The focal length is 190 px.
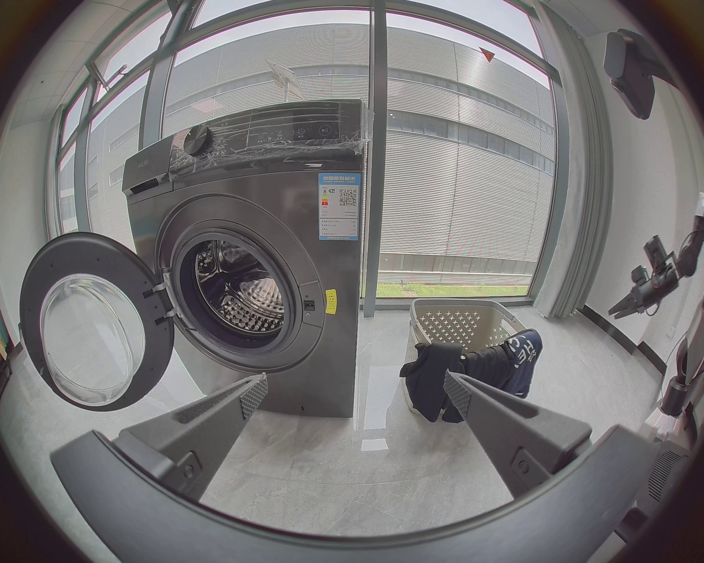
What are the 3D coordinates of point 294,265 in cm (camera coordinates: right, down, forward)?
(-10.6, -3.0, 34.6)

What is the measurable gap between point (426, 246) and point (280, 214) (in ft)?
3.37

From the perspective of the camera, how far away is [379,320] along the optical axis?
3.671 ft

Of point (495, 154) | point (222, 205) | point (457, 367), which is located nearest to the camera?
point (222, 205)

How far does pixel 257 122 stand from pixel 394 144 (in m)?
0.90

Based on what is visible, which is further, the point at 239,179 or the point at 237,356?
the point at 237,356

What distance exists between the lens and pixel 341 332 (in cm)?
39.8

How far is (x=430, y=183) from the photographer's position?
0.98m

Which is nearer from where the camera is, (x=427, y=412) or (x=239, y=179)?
(x=239, y=179)

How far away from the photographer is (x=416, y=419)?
0.56 meters

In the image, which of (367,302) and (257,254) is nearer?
(257,254)

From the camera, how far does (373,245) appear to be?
3.191ft

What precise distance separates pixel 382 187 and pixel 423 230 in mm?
399

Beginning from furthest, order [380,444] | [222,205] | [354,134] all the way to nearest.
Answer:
[380,444], [222,205], [354,134]

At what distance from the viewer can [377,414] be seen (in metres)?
0.59

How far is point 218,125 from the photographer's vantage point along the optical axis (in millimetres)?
230

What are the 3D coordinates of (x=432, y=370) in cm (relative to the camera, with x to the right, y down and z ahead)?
(20.0, 22.2, 42.4)

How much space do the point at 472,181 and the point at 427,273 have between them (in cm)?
65.8

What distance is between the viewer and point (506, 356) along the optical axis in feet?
1.33

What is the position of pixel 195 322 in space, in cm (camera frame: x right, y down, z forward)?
(-41.7, 11.1, 41.2)

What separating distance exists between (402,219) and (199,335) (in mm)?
1093

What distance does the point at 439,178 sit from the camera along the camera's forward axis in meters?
0.96

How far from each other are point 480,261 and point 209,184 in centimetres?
149.4
